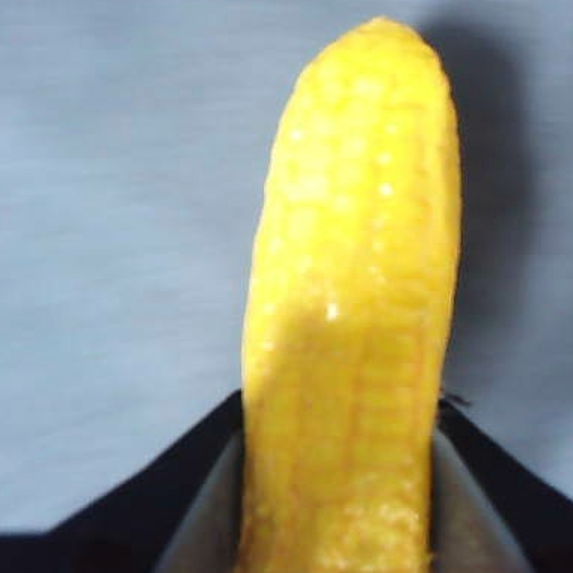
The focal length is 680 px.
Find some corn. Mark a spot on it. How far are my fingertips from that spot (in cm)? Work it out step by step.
Where the fingertips would meet: pixel (335, 408), depth ≈ 13.4 cm
Corn: pixel (356, 245), depth ≈ 10.1 cm
Ahead = object depth − fingertip depth = 10.1 − 13.4 = -3.3 cm
Right of the fingertips ≈ 0.3 cm
Down from the fingertips ≈ -3.1 cm
Distance = √(ahead² + right² + down²) = √((-3.3)² + 0.3² + (-3.1)²) = 4.5 cm
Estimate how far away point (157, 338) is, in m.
0.16
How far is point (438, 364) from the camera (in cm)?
10.6
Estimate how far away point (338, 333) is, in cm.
10.0
